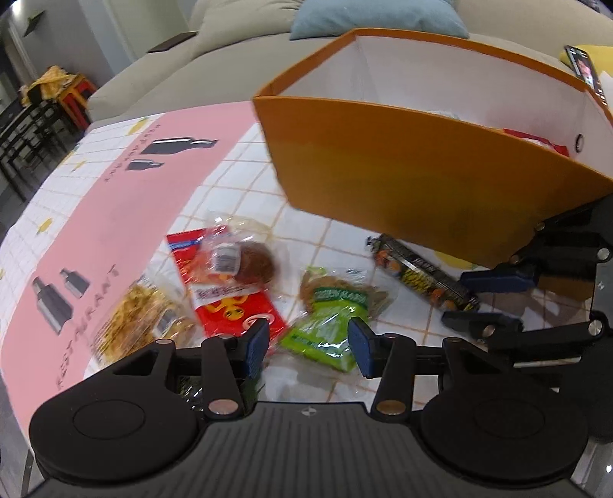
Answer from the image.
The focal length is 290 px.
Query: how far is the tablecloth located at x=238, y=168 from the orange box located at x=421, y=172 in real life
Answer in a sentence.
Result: A string stretched from the orange box located at x=421, y=172 to the tablecloth located at x=238, y=168 would measure 0.227 m.
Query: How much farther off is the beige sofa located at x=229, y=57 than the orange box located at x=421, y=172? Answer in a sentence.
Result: Seen from the camera, the beige sofa located at x=229, y=57 lies further off than the orange box located at x=421, y=172 by about 0.461 m.
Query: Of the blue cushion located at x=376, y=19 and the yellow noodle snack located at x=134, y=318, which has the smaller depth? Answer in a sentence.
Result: Of the blue cushion located at x=376, y=19 and the yellow noodle snack located at x=134, y=318, nearest the camera position is the yellow noodle snack.
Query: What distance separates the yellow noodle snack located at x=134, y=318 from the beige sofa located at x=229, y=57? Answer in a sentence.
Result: The actual distance between the yellow noodle snack located at x=134, y=318 and the beige sofa located at x=229, y=57 is close to 0.729 m.
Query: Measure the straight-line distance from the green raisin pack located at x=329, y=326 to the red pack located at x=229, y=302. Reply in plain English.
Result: Straight-line distance, the green raisin pack located at x=329, y=326 to the red pack located at x=229, y=302: 0.076 m.
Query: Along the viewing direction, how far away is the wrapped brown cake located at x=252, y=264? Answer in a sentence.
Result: The camera is separated from the wrapped brown cake located at x=252, y=264 by 0.197 m.
